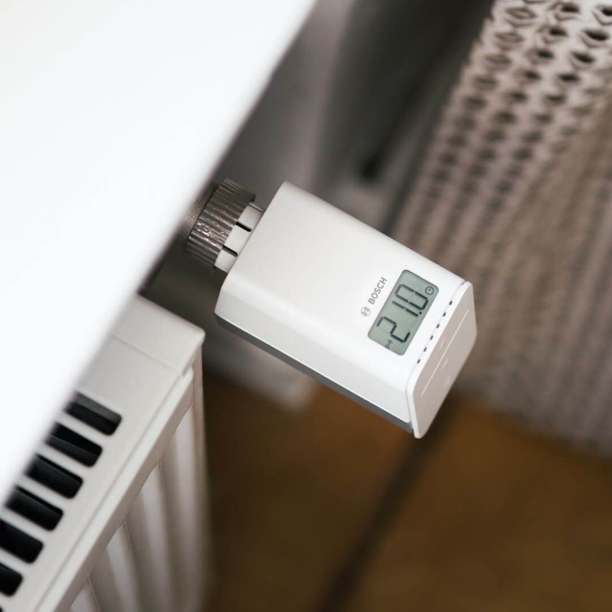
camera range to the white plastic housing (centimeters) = 39.3
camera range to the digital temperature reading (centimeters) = 39.5
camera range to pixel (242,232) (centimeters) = 40.5
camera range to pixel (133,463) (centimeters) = 39.3
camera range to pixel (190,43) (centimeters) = 36.8
